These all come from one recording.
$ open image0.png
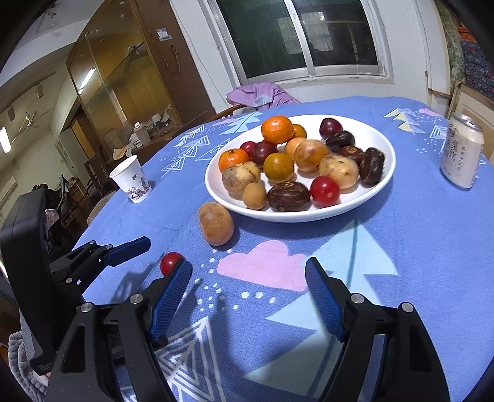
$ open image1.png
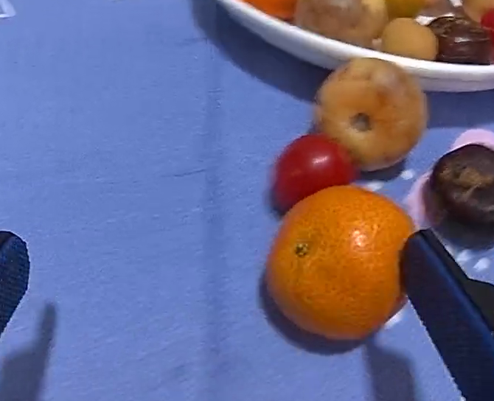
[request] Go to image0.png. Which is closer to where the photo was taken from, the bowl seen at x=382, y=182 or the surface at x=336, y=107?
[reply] the bowl seen at x=382, y=182
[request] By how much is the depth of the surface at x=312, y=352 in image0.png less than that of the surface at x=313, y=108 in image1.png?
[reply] 11.1 cm
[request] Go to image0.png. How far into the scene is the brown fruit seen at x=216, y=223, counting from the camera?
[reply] approximately 17.7 cm
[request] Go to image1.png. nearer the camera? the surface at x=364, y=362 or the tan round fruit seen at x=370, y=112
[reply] the surface at x=364, y=362
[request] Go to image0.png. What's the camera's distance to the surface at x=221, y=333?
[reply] approximately 13.3 cm
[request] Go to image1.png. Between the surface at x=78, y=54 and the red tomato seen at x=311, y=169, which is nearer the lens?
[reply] the red tomato seen at x=311, y=169
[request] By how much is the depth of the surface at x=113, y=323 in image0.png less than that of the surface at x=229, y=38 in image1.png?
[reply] 18.7 cm
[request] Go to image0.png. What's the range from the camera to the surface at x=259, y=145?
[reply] approximately 25.4 cm
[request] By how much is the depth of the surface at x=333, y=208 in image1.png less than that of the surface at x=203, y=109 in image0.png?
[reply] 114.4 cm
